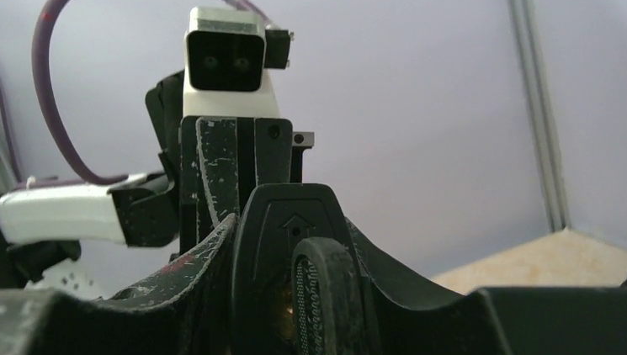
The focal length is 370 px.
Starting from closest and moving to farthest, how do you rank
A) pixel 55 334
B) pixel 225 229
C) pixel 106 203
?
pixel 55 334 → pixel 225 229 → pixel 106 203

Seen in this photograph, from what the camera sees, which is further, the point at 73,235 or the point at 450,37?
the point at 450,37

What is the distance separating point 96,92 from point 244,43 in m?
0.556

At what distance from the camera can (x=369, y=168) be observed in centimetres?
74.4

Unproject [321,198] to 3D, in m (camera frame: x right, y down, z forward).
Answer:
(0.002, 0.006, 0.104)

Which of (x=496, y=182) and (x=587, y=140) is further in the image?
(x=496, y=182)

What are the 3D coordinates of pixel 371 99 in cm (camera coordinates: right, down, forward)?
(11.4, -15.4, 72.0)

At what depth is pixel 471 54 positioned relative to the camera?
73.6 cm

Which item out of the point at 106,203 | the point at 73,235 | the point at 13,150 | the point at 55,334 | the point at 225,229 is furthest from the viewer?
the point at 13,150

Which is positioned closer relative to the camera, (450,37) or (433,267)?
(450,37)

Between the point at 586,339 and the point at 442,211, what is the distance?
796mm

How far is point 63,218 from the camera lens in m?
0.351

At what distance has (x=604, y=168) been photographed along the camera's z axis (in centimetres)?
67.9

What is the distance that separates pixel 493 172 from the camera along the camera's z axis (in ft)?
2.591

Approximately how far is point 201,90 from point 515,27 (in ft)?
2.460

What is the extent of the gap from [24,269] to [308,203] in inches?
16.89

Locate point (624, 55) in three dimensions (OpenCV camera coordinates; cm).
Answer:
(49.4, -19.5, 58.4)

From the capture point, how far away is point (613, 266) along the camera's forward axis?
24.59 inches

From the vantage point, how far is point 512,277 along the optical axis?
67.3 cm

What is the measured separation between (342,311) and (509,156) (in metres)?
0.839

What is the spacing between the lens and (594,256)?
665 millimetres

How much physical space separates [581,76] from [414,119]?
0.299 m

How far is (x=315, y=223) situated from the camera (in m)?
0.100
